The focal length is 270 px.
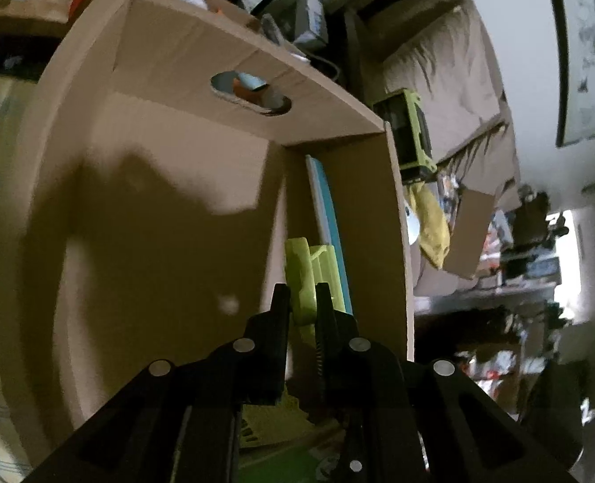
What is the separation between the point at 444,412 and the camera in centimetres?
5.2

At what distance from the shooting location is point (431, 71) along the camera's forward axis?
0.532 metres

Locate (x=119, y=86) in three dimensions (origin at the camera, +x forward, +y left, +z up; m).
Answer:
(0.132, 0.120, 0.100)

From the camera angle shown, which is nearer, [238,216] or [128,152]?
[128,152]

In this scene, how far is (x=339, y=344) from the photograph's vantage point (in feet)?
0.279

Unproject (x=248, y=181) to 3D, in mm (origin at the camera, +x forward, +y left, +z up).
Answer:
(211, 39, 48)

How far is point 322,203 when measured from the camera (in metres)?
0.196

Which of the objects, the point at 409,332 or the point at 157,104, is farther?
the point at 409,332

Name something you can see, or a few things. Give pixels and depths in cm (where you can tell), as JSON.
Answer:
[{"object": "blade", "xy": [329, 203]}, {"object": "green handle", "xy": [300, 265], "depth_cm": 11.6}]

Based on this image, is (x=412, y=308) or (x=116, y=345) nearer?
(x=116, y=345)

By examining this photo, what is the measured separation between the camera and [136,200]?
0.485ft

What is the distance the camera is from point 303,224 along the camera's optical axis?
0.245m

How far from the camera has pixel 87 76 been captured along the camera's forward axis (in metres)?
0.071

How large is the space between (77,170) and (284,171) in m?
0.170

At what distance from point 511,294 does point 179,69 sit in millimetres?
4645

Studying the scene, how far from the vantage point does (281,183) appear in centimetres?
23.4

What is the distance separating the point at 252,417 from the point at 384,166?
0.206 meters

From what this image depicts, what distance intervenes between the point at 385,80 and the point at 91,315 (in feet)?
2.278
